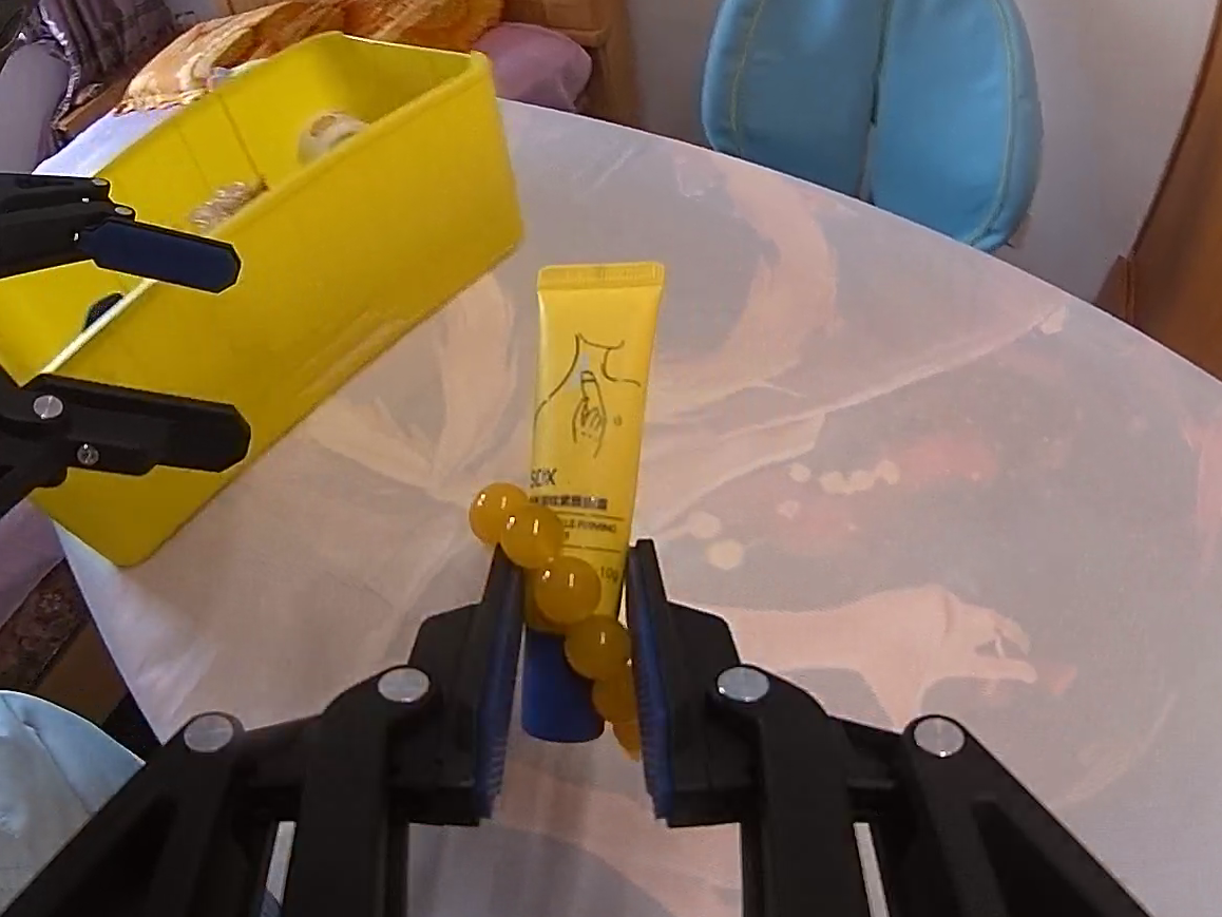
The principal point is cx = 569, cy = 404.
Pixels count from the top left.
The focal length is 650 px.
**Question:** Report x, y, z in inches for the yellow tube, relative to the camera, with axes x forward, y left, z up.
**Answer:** [5.3, -0.2, 0.7]

